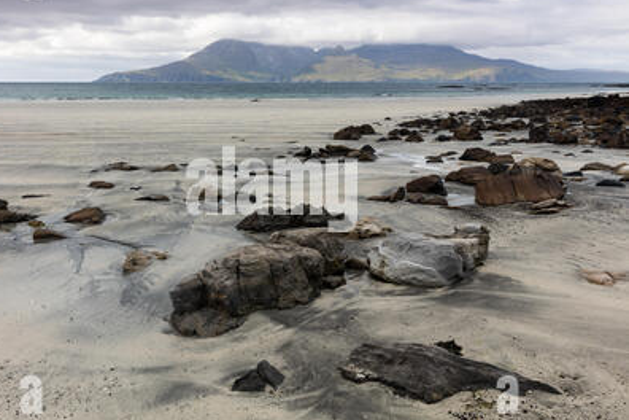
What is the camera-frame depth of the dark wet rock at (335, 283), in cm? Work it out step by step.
Opposite edges: (321, 282), (346, 282)
True size across the view ≈ 26.5 cm
Size in pixels = 346 - 321 = 25 px
Focal length ≈ 510 px
Distance = focal length * true size / size in pixels = 510 * 26.5 / 25 = 540.6 cm
